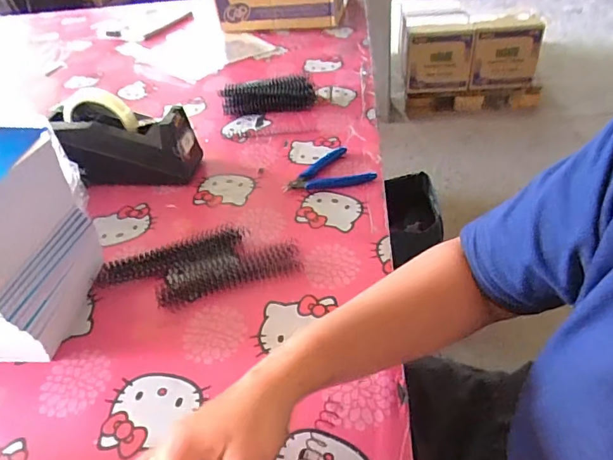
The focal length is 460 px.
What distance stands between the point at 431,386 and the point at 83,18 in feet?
4.51

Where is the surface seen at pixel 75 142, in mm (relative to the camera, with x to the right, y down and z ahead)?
(-311, -117, 616)

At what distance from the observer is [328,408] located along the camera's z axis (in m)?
0.39

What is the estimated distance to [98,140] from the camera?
61.2 centimetres

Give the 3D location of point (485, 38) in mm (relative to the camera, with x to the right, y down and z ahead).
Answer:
(835, -894, 2139)

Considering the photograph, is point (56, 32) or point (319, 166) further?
point (56, 32)

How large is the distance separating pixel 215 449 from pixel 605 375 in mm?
220

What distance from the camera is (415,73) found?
2211 millimetres

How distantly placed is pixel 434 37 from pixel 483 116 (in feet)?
1.46

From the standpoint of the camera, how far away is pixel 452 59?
2163 millimetres

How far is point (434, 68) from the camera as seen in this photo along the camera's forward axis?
7.181ft

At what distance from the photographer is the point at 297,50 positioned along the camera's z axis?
0.97m

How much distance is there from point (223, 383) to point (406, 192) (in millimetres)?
1127

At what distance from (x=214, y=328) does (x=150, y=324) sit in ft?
0.22

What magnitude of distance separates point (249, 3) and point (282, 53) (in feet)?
0.61

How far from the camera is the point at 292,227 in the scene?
0.56 metres

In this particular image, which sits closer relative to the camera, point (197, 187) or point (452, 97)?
point (197, 187)

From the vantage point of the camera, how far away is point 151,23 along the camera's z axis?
49.17 inches

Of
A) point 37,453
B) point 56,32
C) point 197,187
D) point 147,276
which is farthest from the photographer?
point 56,32

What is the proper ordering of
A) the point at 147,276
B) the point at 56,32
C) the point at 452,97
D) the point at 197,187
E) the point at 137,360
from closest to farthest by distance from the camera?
the point at 137,360 < the point at 147,276 < the point at 197,187 < the point at 56,32 < the point at 452,97

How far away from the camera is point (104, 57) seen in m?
1.06

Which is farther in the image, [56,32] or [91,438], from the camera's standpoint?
[56,32]

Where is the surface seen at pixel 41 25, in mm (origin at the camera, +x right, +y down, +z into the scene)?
(-743, -573, 1285)
